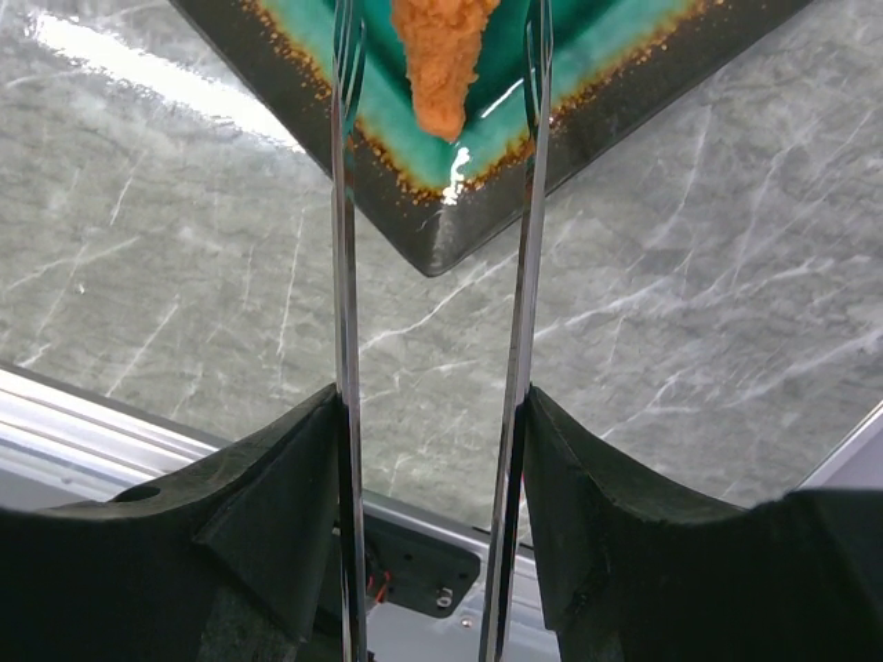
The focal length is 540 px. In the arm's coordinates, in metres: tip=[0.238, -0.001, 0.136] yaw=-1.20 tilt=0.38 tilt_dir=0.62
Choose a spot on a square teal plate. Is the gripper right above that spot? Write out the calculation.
Square teal plate: at (436, 196)
Going straight down, the gripper lands at: (465, 259)
Offset right in the image ~ -0.014 m
Offset up in the image ~ 0.026 m
Image right, in the arm's axes = (cos(yaw), sin(yaw)) = (cos(-1.20), sin(-1.20)) = (0.362, -0.932)
Image up, in the arm's axes = (-sin(yaw), cos(yaw)) = (0.932, 0.362)
Move = offset right * image right + offset up * image up = -0.014 * (0.362, -0.932) + 0.026 * (0.932, 0.362) = (0.019, 0.022) m
New position = tip + move = (0.238, -0.001) + (0.019, 0.022) = (0.257, 0.021) m
Distance to move = sqrt(0.019**2 + 0.022**2) = 0.029 m
Lined up (within 0.02 m)? 0.029 >= 0.02, so no
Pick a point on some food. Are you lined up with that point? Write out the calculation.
Food: at (439, 31)
Going straight down, the gripper lands at: (465, 259)
Offset right in the image ~ -0.008 m
Offset up in the image ~ 0.089 m
Image right, in the arm's axes = (cos(yaw), sin(yaw)) = (cos(-1.20), sin(-1.20)) = (0.362, -0.932)
Image up, in the arm's axes = (-sin(yaw), cos(yaw)) = (0.932, 0.362)
Move = offset right * image right + offset up * image up = -0.008 * (0.362, -0.932) + 0.089 * (0.932, 0.362) = (0.080, 0.040) m
New position = tip + move = (0.238, -0.001) + (0.080, 0.040) = (0.318, 0.039) m
Distance to move = sqrt(0.080**2 + 0.040**2) = 0.089 m
Lined up (within 0.02 m)? 0.089 >= 0.02, so no
